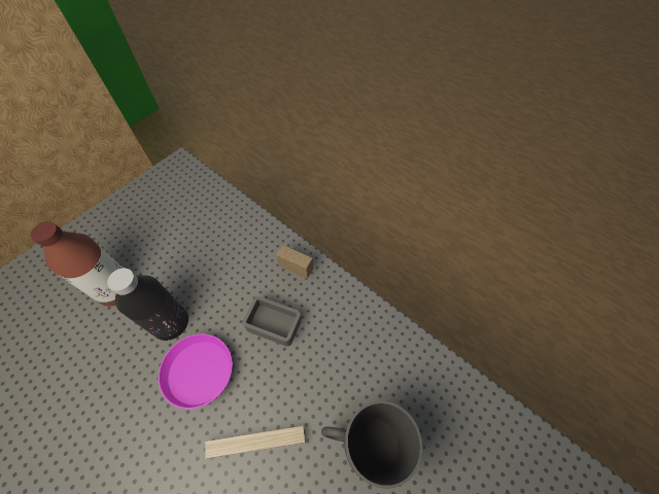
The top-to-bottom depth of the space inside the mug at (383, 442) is 10.9 cm.
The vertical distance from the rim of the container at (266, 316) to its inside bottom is 2.3 cm.
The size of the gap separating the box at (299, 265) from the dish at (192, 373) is 15.5 cm.
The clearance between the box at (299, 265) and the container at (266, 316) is 6.6 cm.
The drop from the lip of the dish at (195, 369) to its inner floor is 1.8 cm.
